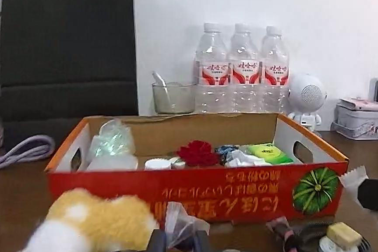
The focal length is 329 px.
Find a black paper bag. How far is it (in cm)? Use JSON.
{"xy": [68, 45], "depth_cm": 50.9}
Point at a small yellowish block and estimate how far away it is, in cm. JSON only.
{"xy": [344, 235], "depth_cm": 28.5}
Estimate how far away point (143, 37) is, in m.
0.617
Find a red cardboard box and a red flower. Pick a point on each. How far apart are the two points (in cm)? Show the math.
Red cardboard box: pixel (195, 191), depth ≈ 32.5 cm
Red flower: pixel (198, 152), depth ≈ 47.6 cm
Gap across the image ≈ 4.4 cm
Depth gap = 47.6 - 32.5 = 15.1 cm
Straight-line distance = √(gap across the image² + depth gap²) = √(4.4² + 15.1²) = 15.7 cm
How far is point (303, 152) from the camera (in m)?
0.450
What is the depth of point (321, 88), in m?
0.612
